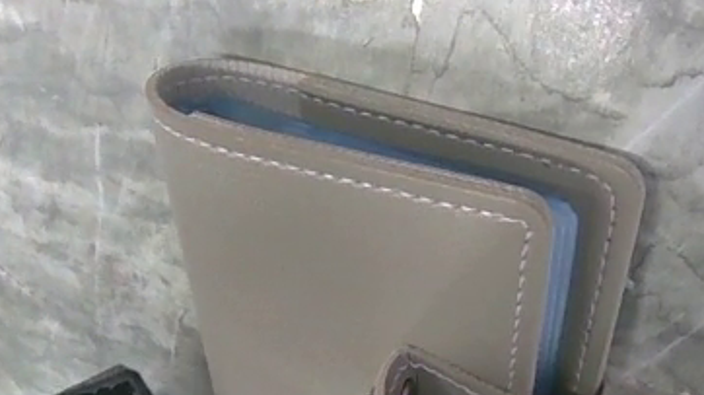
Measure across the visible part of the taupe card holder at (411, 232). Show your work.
True size ≈ 7.5 cm
Edge pixels: (186, 265), (605, 357)
Size in pixels = sqrt((605 - 186)^2 + (357 - 265)^2) = 429 px
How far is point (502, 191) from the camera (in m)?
0.12
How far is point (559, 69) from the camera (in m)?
0.12
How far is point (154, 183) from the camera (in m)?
0.17
